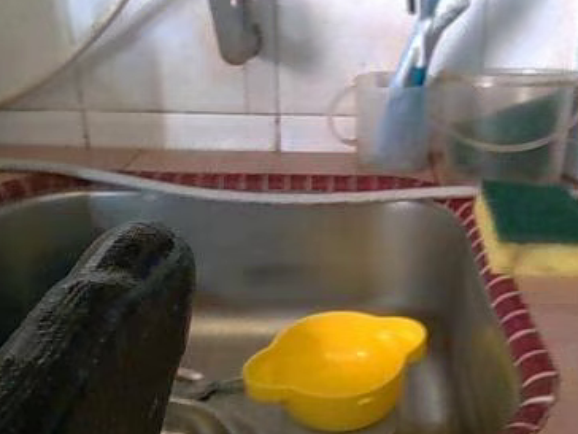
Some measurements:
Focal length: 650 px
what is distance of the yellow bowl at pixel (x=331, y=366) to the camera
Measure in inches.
The camera sees the yellow bowl at pixel (x=331, y=366) at a depth of 19.8 inches.
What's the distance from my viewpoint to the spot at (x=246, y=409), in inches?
The camera sees the spot at (x=246, y=409) at a depth of 20.9 inches.
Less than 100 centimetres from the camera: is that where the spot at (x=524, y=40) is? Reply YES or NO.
YES
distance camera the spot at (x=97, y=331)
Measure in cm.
In camera coordinates, the spot at (x=97, y=331) has a depth of 7.2 centimetres.
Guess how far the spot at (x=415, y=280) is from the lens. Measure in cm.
The z-distance from the camera to the spot at (x=415, y=280) is 54.7 centimetres.
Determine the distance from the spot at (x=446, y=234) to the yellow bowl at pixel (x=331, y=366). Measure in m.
Taking depth into account, the spot at (x=446, y=234) and the yellow bowl at pixel (x=331, y=366) are 0.140 metres apart.
